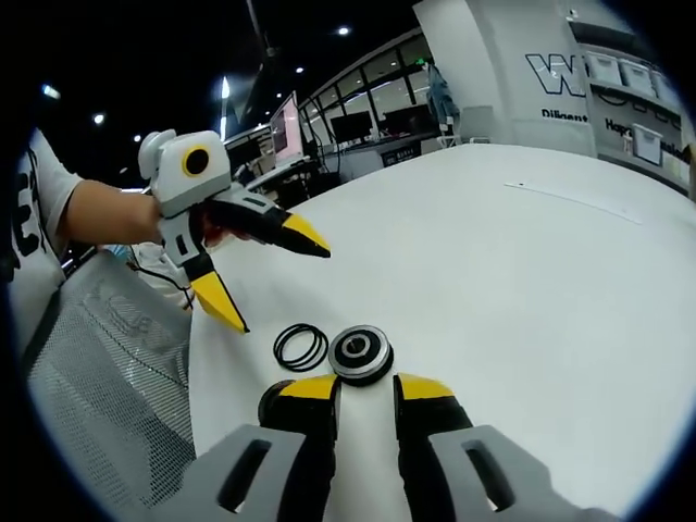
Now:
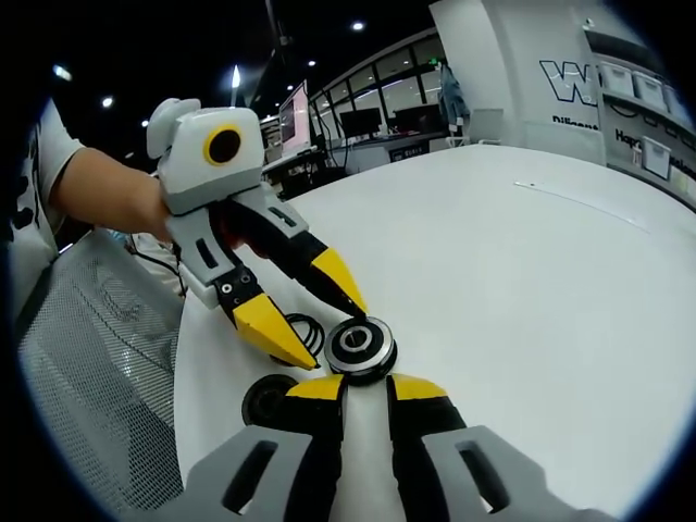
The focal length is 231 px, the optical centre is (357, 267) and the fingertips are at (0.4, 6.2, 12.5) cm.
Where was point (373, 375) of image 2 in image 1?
[371, 378]
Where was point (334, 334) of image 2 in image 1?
[336, 342]
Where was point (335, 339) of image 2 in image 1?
[337, 346]
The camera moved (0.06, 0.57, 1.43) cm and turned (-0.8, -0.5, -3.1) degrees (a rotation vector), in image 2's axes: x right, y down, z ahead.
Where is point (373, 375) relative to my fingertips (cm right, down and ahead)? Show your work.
Match in image 1: (371, 378)
Lens distortion: small
Without the rotation = (371, 378) rotated by (0.8, 0.5, 3.1) degrees = (367, 375)
Parallax in x = 367 - 373 = -6 px, too small to triangulate
Depth ≈ 11.9 cm
Right of the camera ≈ 0.9 cm
Down from the camera ≈ 6.1 cm
From the fingertips = (right, down, depth) - fingertips = (0.9, 6.1, 11.9) - (0.4, 6.2, 12.5) = (0.5, -0.1, -0.6) cm
Between the fingers? yes
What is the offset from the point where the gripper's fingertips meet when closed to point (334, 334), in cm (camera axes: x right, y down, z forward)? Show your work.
Match in image 1: (336, 342)
Lens distortion: small
Without the rotation = (336, 342) rotated by (0.8, 0.5, 3.1) degrees = (334, 337)
Parallax in y = 337 - 334 = 3 px, too small to triangulate
Depth ≈ 13.9 cm
Right of the camera ≈ -1.5 cm
Down from the camera ≈ 4.2 cm
From the fingertips = (right, down, depth) - fingertips = (-1.5, 4.2, 13.9) - (0.4, 6.2, 12.5) = (-1.9, -2.0, 1.4) cm
Between the fingers? no
